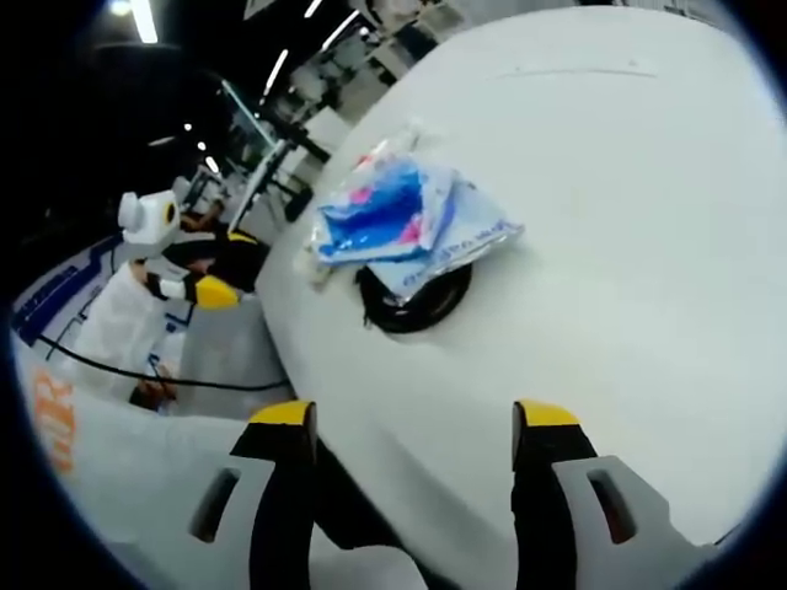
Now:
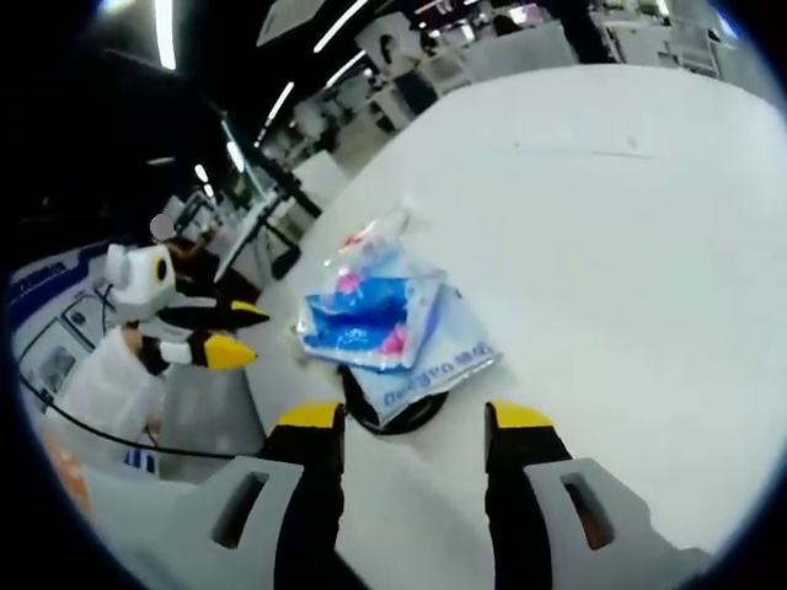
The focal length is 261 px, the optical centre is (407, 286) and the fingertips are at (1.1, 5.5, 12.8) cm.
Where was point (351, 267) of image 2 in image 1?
[363, 183]
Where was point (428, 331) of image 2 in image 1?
[445, 219]
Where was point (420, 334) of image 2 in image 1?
[437, 219]
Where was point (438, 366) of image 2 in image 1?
[458, 244]
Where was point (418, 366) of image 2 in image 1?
[437, 247]
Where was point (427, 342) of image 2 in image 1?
[445, 229]
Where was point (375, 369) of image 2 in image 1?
[393, 258]
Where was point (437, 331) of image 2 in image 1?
[454, 220]
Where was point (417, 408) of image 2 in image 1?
[439, 297]
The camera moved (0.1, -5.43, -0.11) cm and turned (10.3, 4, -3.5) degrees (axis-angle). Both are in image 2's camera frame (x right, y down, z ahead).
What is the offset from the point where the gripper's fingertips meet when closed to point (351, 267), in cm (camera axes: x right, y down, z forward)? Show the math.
In image 1: (363, 183)
Lens distortion: too large to triangulate
Depth by eye ≈ 33.2 cm
Right of the camera ≈ -7.4 cm
Down from the camera ≈ -2.5 cm
Offset = (right, down, depth) − fingertips = (-7.4, -2.5, 33.2) − (1.1, 5.5, 12.8) = (-8.5, -8.0, 20.4) cm
Between the fingers? no
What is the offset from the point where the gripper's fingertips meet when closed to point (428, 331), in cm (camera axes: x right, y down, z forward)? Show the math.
In image 1: (445, 219)
Lens distortion: small
With the camera's turn undone = (445, 219) rotated by (-10.3, -4, 3.5) degrees = (428, 269)
Disparity in y = 269 − 331 = -62 px
Pixels from centre = 269 − 286 = -17 px
Depth = (focal length × move down − pixels from centre × move ahead) ÷ disparity = (261 × (-5.43) − (-17) × (-0.11)) ÷ (-62) = (-1417.23 − 1.87) ÷ (-62) = -1419.1 ÷ (-62) = 22.9 cm
Right of the camera = (x − centre x) × depth ÷ focal length = (428 − 407) × 22.9 ÷ 261 = 1.8 cm
Down from the camera = (y − centre y) × depth ÷ focal length = (331 − 286) × 22.9 ÷ 261 = 3.9 cm
Offset = (right, down, depth) − fingertips = (1.8, 3.9, 22.9) − (1.1, 5.5, 12.8) = (0.7, -1.6, 10.1) cm
Between the fingers? no
